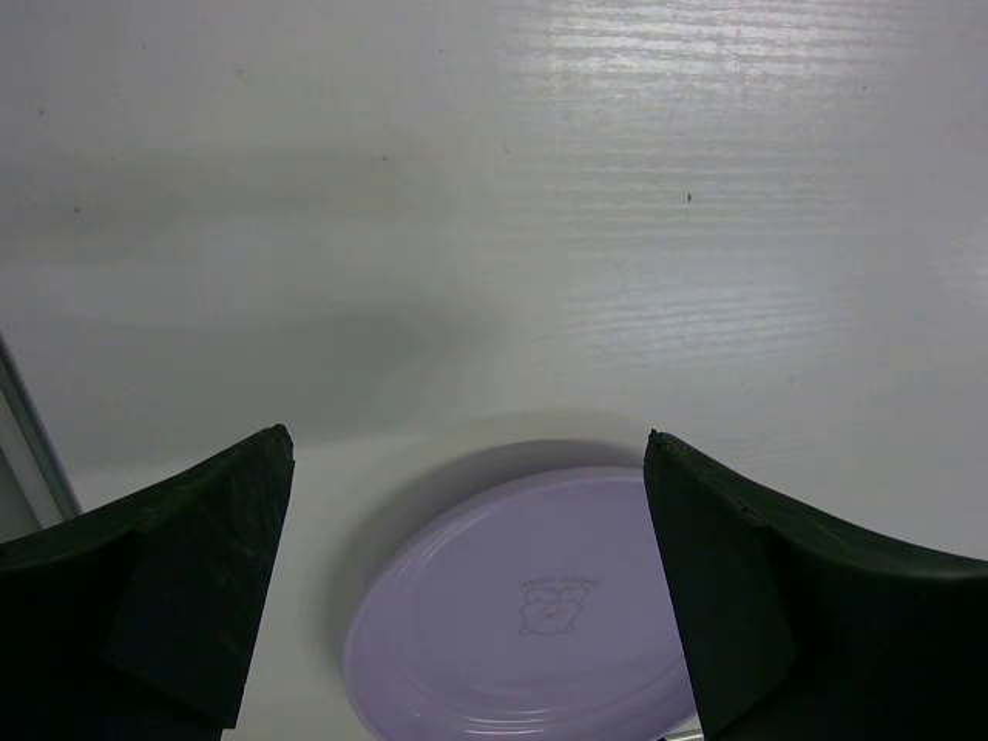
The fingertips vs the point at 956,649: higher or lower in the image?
higher
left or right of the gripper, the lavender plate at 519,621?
right
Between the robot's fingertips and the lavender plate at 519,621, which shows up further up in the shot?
the robot's fingertips
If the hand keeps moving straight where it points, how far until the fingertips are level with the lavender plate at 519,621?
13 millimetres
